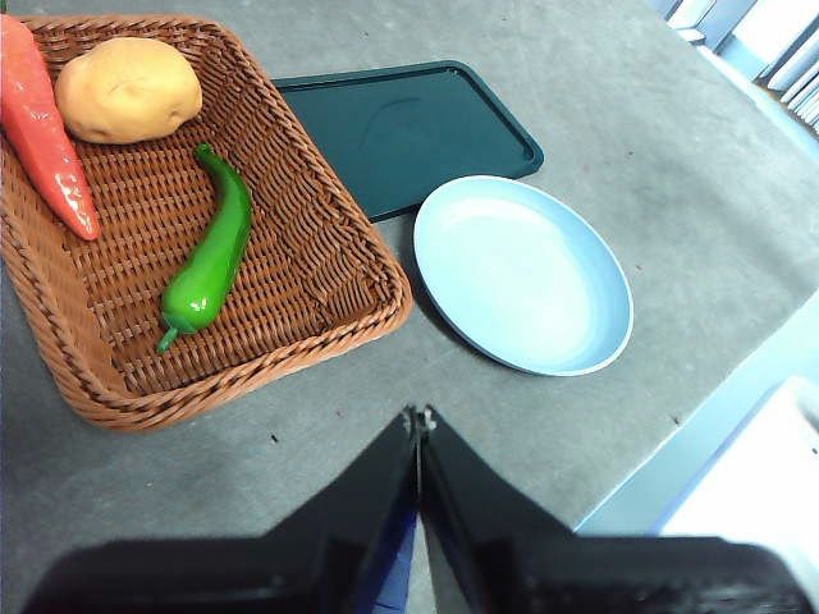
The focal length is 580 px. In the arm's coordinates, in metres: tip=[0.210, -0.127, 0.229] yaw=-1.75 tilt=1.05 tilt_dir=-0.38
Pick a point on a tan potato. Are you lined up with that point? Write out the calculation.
Tan potato: pixel (128, 88)
Spot straight below the gripper: (281, 612)
Offset right in the picture ≈ -0.146 m
Offset up in the picture ≈ 0.276 m
Picture right, in the arm's axes = (cos(yaw), sin(yaw)) = (cos(-1.75), sin(-1.75)) = (-0.178, -0.984)
Picture up, in the arm's axes = (-sin(yaw), cos(yaw)) = (0.984, -0.178)
Move = offset right · picture right + offset up · picture up = -0.146 · (-0.178, -0.984) + 0.276 · (0.984, -0.178) = (0.298, 0.095) m
Goal = tip + move = (0.210, -0.127) + (0.298, 0.095) = (0.508, -0.032) m
Length of the move = √(0.298² + 0.095²) = 0.313 m
Lined up (within 0.02 m)? 0.313 ≥ 0.02, so no
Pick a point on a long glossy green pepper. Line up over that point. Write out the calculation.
Long glossy green pepper: pixel (209, 255)
Spot straight below the gripper: (281, 612)
Offset right in the picture ≈ -0.075 m
Offset up in the picture ≈ 0.179 m
Picture right, in the arm's axes = (cos(yaw), sin(yaw)) = (cos(-1.75), sin(-1.75)) = (-0.178, -0.984)
Picture up, in the arm's axes = (-sin(yaw), cos(yaw)) = (0.984, -0.178)
Move = offset right · picture right + offset up · picture up = -0.075 · (-0.178, -0.984) + 0.179 · (0.984, -0.178) = (0.189, 0.042) m
Goal = tip + move = (0.210, -0.127) + (0.189, 0.042) = (0.399, -0.085) m
Length of the move = √(0.189² + 0.042²) = 0.194 m
Lined up to begin with (within 0.02 m)? 0.194 ≥ 0.02, so no
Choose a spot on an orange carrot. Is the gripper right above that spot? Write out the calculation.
Orange carrot: pixel (41, 132)
Spot straight below the gripper: (281, 612)
Offset right in the picture ≈ -0.179 m
Offset up in the picture ≈ 0.228 m
Picture right, in the arm's axes = (cos(yaw), sin(yaw)) = (cos(-1.75), sin(-1.75)) = (-0.178, -0.984)
Picture up, in the arm's axes = (-sin(yaw), cos(yaw)) = (0.984, -0.178)
Move = offset right · picture right + offset up · picture up = -0.179 · (-0.178, -0.984) + 0.228 · (0.984, -0.178) = (0.256, 0.136) m
Goal = tip + move = (0.210, -0.127) + (0.256, 0.136) = (0.466, 0.009) m
Length of the move = √(0.256² + 0.136²) = 0.290 m
Lined up (within 0.02 m)? 0.290 ≥ 0.02, so no
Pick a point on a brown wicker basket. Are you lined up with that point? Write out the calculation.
Brown wicker basket: pixel (337, 244)
Spot straight below the gripper: (281, 612)
Offset right in the picture ≈ -0.001 m
Offset up in the picture ≈ 0.211 m
Picture right, in the arm's axes = (cos(yaw), sin(yaw)) = (cos(-1.75), sin(-1.75)) = (-0.178, -0.984)
Picture up, in the arm's axes = (-sin(yaw), cos(yaw)) = (0.984, -0.178)
Move = offset right · picture right + offset up · picture up = -0.001 · (-0.178, -0.984) + 0.211 · (0.984, -0.178) = (0.208, -0.037) m
Goal = tip + move = (0.210, -0.127) + (0.208, -0.037) = (0.418, -0.164) m
Length of the move = √(0.208² + (-0.037)²) = 0.211 m
Lined up (within 0.02 m)? 0.211 ≥ 0.02, so no
